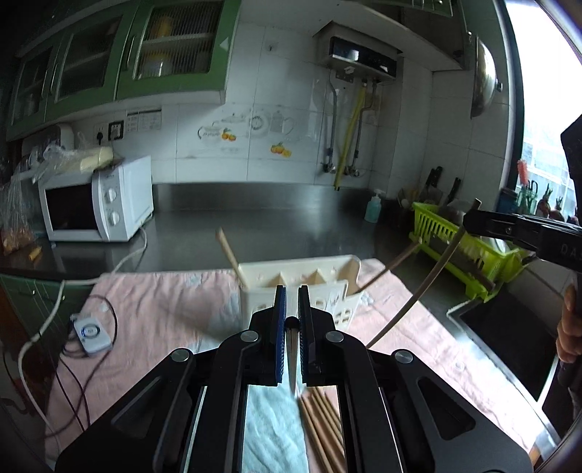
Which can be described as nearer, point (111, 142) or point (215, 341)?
point (215, 341)

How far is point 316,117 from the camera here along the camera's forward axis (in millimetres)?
950

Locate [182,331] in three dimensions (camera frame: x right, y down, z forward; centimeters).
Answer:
(-19.8, 17.2, 34.0)

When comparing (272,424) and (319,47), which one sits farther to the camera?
(319,47)

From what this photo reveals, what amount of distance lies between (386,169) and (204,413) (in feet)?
3.84

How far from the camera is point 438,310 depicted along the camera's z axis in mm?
480

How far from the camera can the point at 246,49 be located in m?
0.72

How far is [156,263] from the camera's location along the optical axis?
0.53m

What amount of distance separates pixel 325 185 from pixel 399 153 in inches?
16.58

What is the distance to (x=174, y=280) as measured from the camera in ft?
1.53

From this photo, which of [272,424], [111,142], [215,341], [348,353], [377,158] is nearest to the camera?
[348,353]

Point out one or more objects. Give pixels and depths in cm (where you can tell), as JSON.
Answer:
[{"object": "microwave", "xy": [96, 206]}, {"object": "chopstick", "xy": [292, 349], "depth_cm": 10.7}, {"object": "green dish rack", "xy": [462, 243]}, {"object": "white utensil holder", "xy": [305, 280]}, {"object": "sink", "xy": [509, 338]}]

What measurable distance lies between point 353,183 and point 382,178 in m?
0.16

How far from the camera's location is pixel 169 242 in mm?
643

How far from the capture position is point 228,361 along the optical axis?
0.209 ft

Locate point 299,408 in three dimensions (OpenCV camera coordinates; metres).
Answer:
(0.008, 0.242, 0.246)

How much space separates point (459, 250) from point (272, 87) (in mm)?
973

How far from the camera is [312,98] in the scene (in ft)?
2.96
